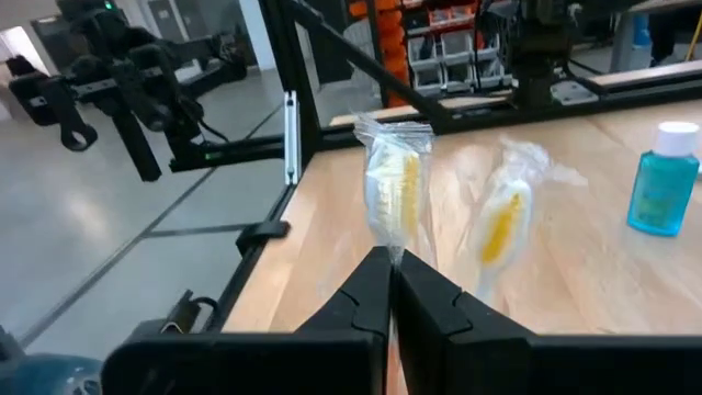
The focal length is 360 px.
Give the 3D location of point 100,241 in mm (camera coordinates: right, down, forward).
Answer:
(-1638, 275, 2291)

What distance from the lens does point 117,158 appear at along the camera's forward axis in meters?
3.76

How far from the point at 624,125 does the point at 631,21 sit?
213.6 cm

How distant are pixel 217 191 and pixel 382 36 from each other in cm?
158.3

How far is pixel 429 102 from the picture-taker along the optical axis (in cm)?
54.6

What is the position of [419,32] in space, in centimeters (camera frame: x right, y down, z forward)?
(39.1, -96.7, 204.3)

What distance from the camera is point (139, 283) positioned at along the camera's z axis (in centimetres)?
181.8

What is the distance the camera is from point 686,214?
0.30 m

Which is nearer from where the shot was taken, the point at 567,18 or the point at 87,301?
the point at 567,18

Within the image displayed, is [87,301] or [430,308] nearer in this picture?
[430,308]

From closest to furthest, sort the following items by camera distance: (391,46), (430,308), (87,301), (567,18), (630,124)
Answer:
(430,308) → (567,18) → (630,124) → (87,301) → (391,46)

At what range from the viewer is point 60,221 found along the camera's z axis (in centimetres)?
268.4

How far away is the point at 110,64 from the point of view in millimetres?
455

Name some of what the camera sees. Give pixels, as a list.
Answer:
- wrapped toothbrush (396, 198)

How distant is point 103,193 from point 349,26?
245.6cm

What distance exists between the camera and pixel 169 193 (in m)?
2.75

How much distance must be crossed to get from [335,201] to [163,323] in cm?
24.7

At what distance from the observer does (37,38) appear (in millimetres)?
3870
